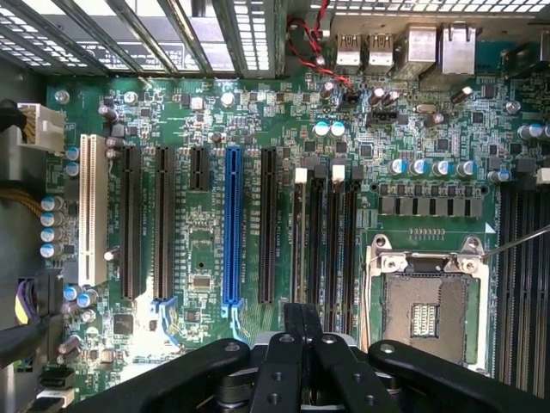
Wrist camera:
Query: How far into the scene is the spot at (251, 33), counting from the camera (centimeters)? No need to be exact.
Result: 15 cm
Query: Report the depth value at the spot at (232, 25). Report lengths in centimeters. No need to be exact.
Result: 14 cm
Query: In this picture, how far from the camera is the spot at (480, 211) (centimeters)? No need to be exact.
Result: 20 cm
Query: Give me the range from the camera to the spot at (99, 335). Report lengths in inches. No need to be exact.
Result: 8 in
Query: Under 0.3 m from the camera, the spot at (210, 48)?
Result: yes
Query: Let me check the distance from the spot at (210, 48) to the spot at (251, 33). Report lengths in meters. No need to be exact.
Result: 0.03 m
